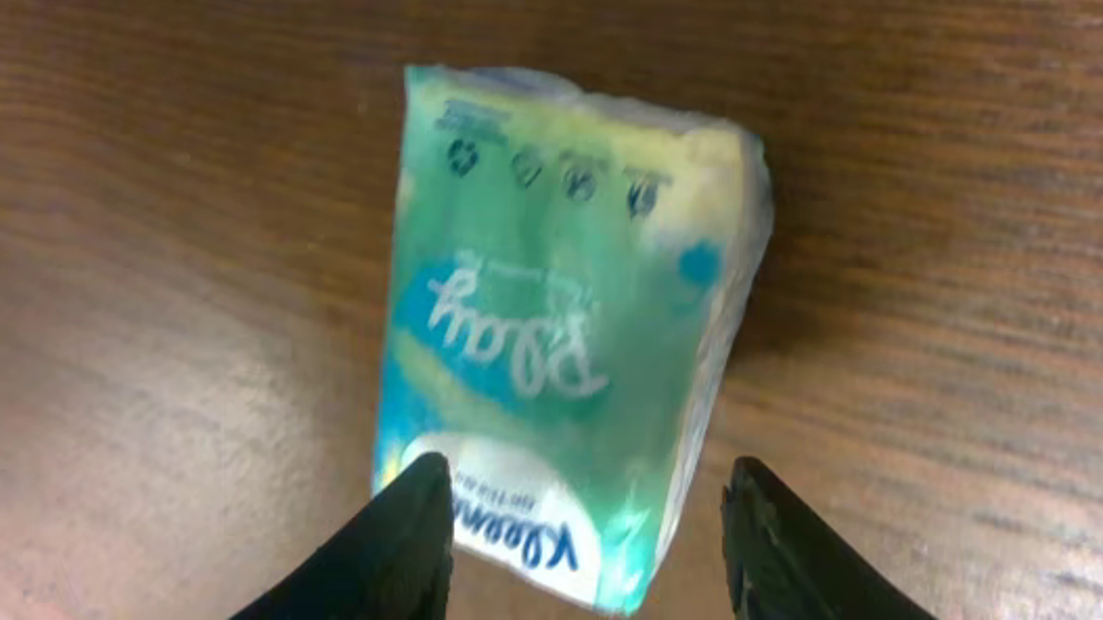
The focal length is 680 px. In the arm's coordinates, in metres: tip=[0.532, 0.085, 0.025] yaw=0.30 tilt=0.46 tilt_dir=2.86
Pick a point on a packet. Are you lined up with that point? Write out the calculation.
Packet: at (580, 235)
Going straight down, the gripper lands at: (586, 488)
Error right in the image ≈ -0.001 m
Error up in the image ≈ 0.036 m
Image right, in the arm's axes = (cos(yaw), sin(yaw)) = (cos(0.30), sin(0.30)) = (0.955, 0.296)
Image up, in the arm's axes = (-sin(yaw), cos(yaw)) = (-0.296, 0.955)
Move = error right · image right + error up · image up = -0.001 · (0.955, 0.296) + 0.036 · (-0.296, 0.955) = (-0.012, 0.034) m
Goal = tip + move = (0.532, 0.085) + (-0.012, 0.034) = (0.520, 0.119) m
Distance to move = √((-0.012)² + 0.034²) = 0.036 m
Lined up (within 0.02 m)? 0.036 ≥ 0.02, so no
